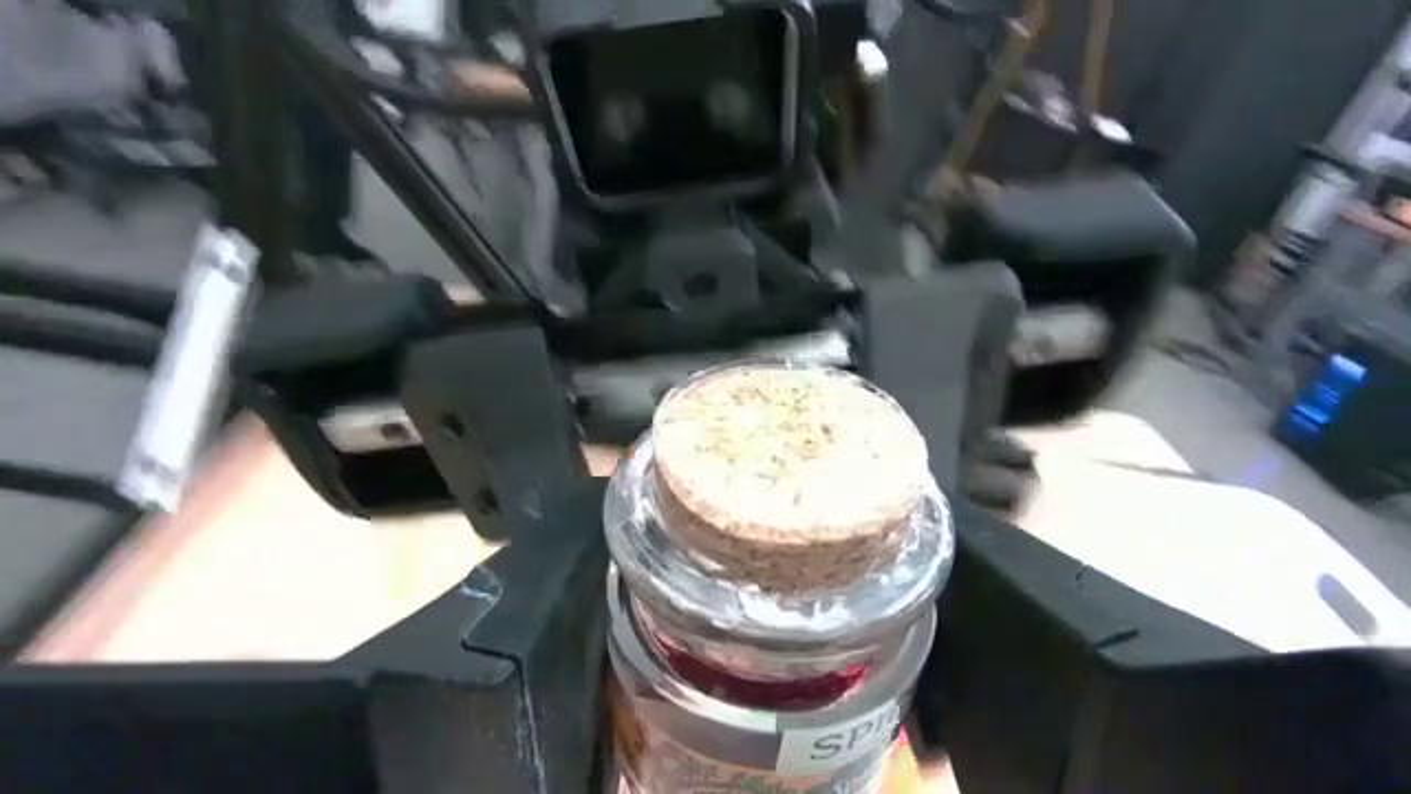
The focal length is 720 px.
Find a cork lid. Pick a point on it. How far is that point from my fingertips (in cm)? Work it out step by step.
Where the fingertips would meet: at (772, 514), depth ≈ 10.9 cm
Cork lid: at (790, 448), depth ≈ 8.0 cm
Forward = object depth - fingertip depth = 8.0 - 10.9 = -2.9 cm
Right of the fingertips ≈ -0.1 cm
Down from the fingertips ≈ -1.2 cm
Total distance = √(forward² + right² + down²) = √((-2.9)² + (-0.1)² + (-1.2)²) = 3.1 cm
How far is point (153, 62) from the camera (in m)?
2.490
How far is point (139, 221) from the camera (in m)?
2.210
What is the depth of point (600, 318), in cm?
14.9
